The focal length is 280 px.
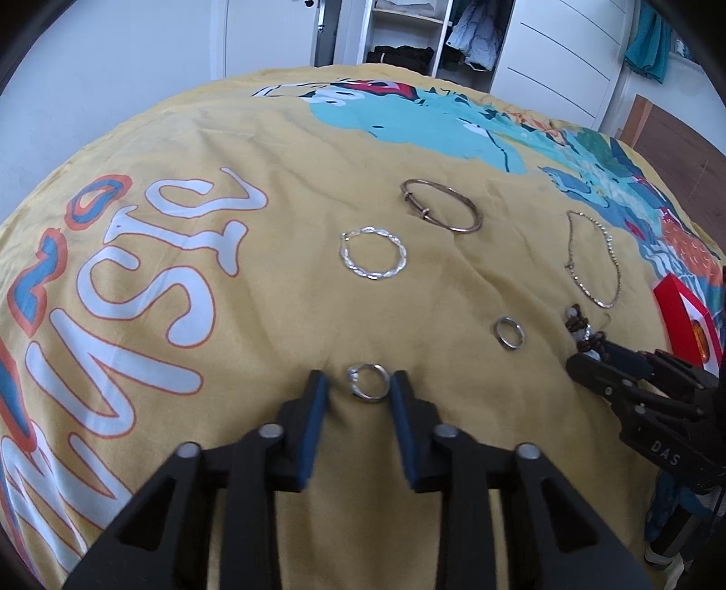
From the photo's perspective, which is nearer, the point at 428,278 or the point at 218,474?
the point at 218,474

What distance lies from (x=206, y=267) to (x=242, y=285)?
1.00 inches

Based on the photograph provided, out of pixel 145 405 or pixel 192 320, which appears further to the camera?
pixel 192 320

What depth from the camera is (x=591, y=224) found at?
9.55 inches

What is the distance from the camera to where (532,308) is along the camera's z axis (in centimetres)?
14.8

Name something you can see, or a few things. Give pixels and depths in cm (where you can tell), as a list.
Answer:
- bronze bangle (440,205)
- red jewelry tray (684,313)
- small silver ring (368,382)
- yellow dinosaur bedspread (227,341): 10.8 cm
- plain ring (508,332)
- twisted silver hoop (373,253)

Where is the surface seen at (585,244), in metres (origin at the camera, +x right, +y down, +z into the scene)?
(0.234, -0.063, 0.214)

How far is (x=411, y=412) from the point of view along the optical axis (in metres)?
0.088

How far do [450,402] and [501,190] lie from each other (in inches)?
8.70

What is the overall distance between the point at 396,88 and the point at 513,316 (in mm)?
593

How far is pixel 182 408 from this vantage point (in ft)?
0.282

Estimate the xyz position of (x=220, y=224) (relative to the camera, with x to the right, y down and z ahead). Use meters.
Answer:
(-0.085, -0.049, 0.150)

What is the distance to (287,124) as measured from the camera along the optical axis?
0.259 meters

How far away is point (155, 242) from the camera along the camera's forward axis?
0.133 m

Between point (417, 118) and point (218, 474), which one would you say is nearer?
point (218, 474)

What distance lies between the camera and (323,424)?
0.097m

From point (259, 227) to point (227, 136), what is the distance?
0.164m

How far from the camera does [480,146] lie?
0.311 metres
